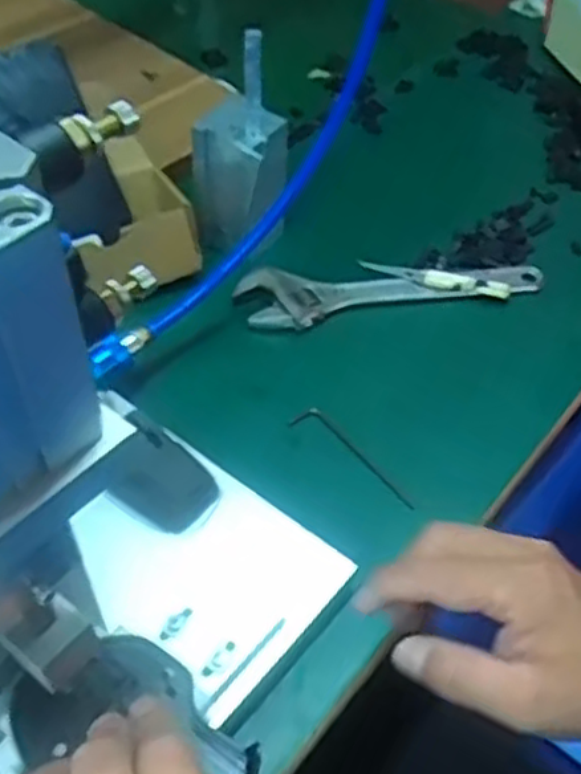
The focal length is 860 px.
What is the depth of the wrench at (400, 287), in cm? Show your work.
Edge pixels: (234, 298), (543, 281)
Physical size across the line of sight ≈ 23.9 cm
Size in pixels = √((543 − 234)² + (298 − 281)²) = 309 px
Distance from the camera = focal length × physical size / size in pixels = 860 × 23.9 / 309 = 66.5 cm
